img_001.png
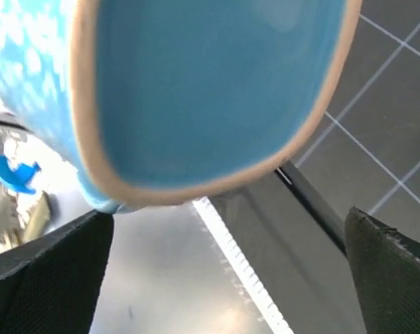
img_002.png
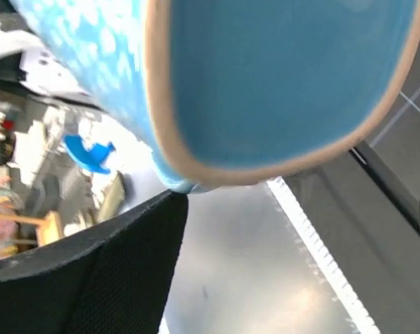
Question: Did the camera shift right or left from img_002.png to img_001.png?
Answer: right

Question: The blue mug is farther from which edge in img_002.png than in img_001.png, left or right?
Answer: left

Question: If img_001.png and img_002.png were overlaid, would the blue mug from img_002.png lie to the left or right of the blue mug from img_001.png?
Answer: right

